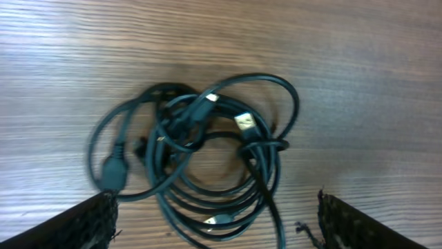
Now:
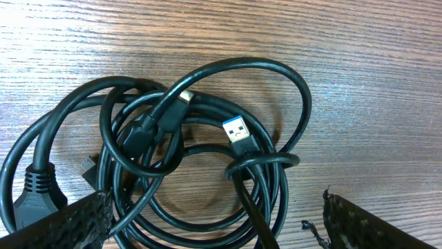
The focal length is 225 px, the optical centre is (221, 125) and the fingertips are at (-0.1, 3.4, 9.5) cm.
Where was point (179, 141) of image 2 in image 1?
[204, 128]
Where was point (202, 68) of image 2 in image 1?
[225, 80]
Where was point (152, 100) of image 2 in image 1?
[187, 100]
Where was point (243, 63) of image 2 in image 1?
[252, 76]
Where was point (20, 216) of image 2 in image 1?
[105, 174]
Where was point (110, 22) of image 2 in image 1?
[157, 42]
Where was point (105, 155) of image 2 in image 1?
[152, 137]
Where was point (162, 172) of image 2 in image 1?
[193, 149]
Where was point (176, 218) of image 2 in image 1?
[197, 187]
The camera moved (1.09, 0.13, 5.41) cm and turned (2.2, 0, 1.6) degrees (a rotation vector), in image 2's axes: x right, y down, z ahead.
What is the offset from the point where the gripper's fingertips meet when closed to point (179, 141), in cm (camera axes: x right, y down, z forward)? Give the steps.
In image 1: (204, 128)
Lens distortion: small
Corrected for the turn = (204, 128) rotated by (-2.2, 0, -1.6) degrees = (204, 137)
Disparity in x = 204 - 179 = 25 px
Pixels from centre = 204 - 221 = -17 px
Depth = (focal length * move right - pixels from centre * move ahead) / disparity = (225 * 1.09 - (-17) * 5.41) / 25 = (245.25 - (-91.97)) / 25 = 337.22 / 25 = 13.5 cm
Right of the camera = (x - centre x) * depth / focal length = (179 - 221) * 13.5 / 225 = -2.5 cm
Down from the camera = (y - centre y) * depth / focal length = (141 - 125) * 13.5 / 225 = 1.0 cm
From the fingertips = (right, down, depth) - fingertips = (-2.5, 1.0, 13.5) - (-0.1, 3.4, 9.5) = (-2.4, -2.4, 4.0) cm
If I closed now, would that point be between the fingertips? no
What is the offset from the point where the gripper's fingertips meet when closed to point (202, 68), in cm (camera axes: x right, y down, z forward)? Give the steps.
In image 1: (225, 80)
Lens distortion: small
Corrected for the turn = (225, 80) rotated by (-2.2, 0, -1.6) degrees = (224, 89)
Disparity in x = 224 - 202 = 22 px
Pixels from centre = 224 - 221 = 3 px
Depth = (focal length * move right - pixels from centre * move ahead) / disparity = (225 * 1.09 - 3 * 5.41) / 22 = (245.25 - 16.23) / 22 = 229.02 / 22 = 10.4 cm
Right of the camera = (x - centre x) * depth / focal length = (202 - 221) * 10.4 / 225 = -0.9 cm
Down from the camera = (y - centre y) * depth / focal length = (68 - 125) * 10.4 / 225 = -2.6 cm
From the fingertips = (right, down, depth) - fingertips = (-0.9, -2.6, 10.4) - (-0.1, 3.4, 9.5) = (-0.8, -6.0, 0.9) cm
If I closed now, would that point be between the fingertips? no
